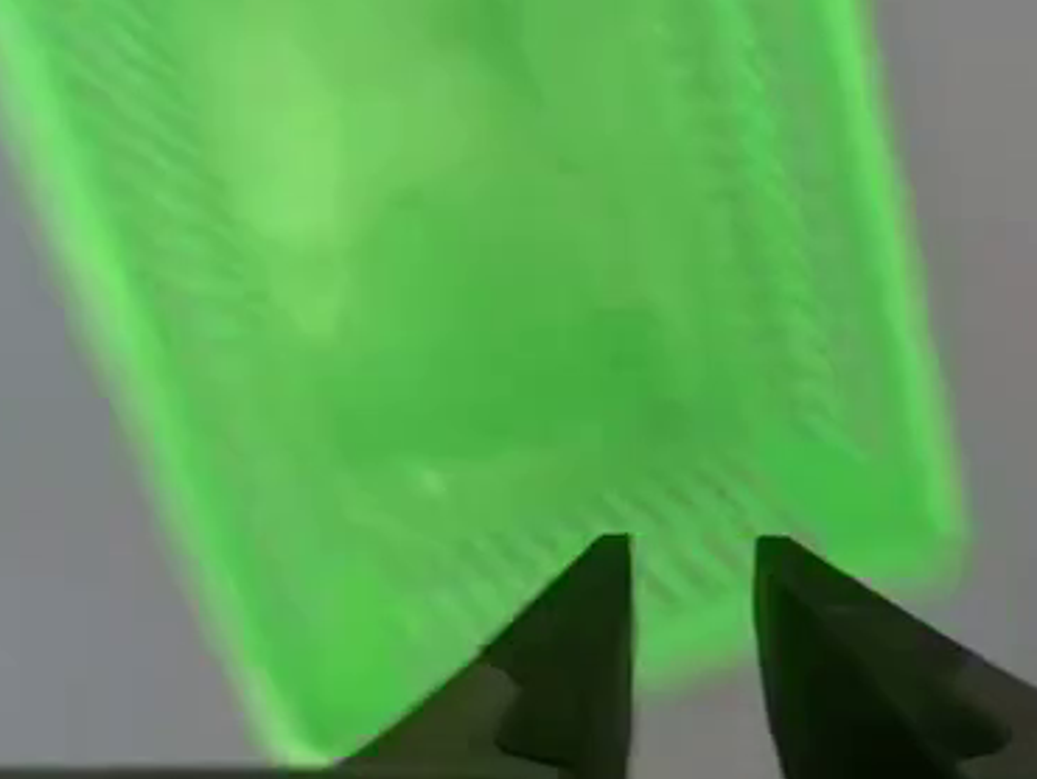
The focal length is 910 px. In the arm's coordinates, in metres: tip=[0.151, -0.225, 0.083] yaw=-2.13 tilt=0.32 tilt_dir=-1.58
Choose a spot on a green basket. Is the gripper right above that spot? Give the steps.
Green basket: pixel (449, 147)
Where the gripper would land: (564, 455)
Error right in the image ≈ -0.019 m
Error up in the image ≈ 0.057 m
Image right, in the arm's axes = (cos(yaw), sin(yaw)) = (cos(-2.13), sin(-2.13)) = (-0.531, -0.848)
Image up, in the arm's axes = (-sin(yaw), cos(yaw)) = (0.848, -0.531)
Move = error right × image right + error up × image up = -0.019 × (-0.531, -0.848) + 0.057 × (0.848, -0.531) = (0.058, -0.014) m
New position = tip + move = (0.151, -0.225) + (0.058, -0.014) = (0.209, -0.239) m
Distance to move = √(0.058² + (-0.014)²) = 0.060 m
Lined up (within 0.02 m)? 0.060 ≥ 0.02, so no
